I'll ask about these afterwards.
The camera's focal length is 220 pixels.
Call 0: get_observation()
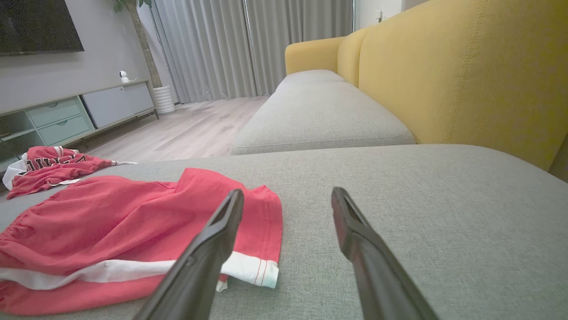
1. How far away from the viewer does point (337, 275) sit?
19.4 cm
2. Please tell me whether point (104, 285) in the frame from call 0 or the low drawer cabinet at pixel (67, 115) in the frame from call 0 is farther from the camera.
The low drawer cabinet at pixel (67, 115) in the frame from call 0
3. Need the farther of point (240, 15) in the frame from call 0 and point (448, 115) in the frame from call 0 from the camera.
Point (240, 15) in the frame from call 0
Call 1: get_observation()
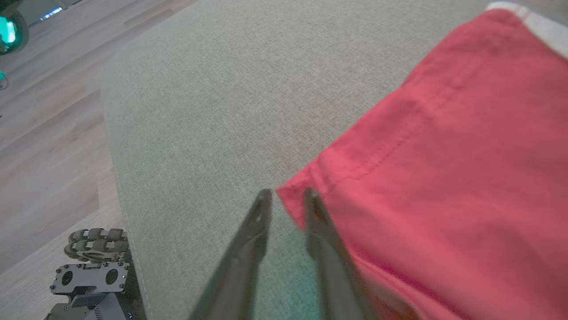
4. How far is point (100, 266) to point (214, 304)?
46.5 cm
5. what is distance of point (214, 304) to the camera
5.6 cm
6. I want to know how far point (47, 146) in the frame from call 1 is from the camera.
91.9 cm
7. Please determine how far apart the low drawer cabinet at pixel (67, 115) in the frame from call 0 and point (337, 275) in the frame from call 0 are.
254.7 cm
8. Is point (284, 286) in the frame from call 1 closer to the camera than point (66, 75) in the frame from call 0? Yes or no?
Yes
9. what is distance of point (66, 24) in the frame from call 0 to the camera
197.8 cm
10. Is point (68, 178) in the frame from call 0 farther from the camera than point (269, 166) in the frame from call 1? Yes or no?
Yes
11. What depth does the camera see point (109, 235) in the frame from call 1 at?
38.0 cm
